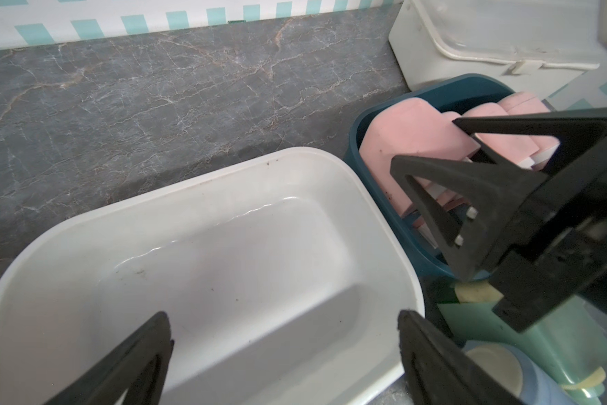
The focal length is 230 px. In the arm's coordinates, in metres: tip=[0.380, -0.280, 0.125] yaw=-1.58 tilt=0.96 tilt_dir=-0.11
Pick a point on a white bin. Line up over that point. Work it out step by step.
White bin: at (524, 41)
Going straight down, the gripper lands at: (263, 326)
Offset right in the image ~ 0.303 m
Offset up in the image ~ 0.286 m
Image right, in the arm's axes = (cos(yaw), sin(yaw)) = (cos(-1.58), sin(-1.58)) = (-0.009, -1.000)
Image up, in the arm's axes = (-sin(yaw), cos(yaw)) = (1.000, -0.009)
Move = offset right * image right + offset up * image up = 0.303 * (-0.009, -1.000) + 0.286 * (1.000, -0.009) = (0.283, -0.306) m
Goal = tip + move = (0.380, -0.280) + (0.283, -0.306) = (0.663, -0.586) m
Distance to move = sqrt(0.283**2 + (-0.306)**2) = 0.417 m
Lined up to begin with (within 0.02 m)? 0.417 >= 0.02, so no
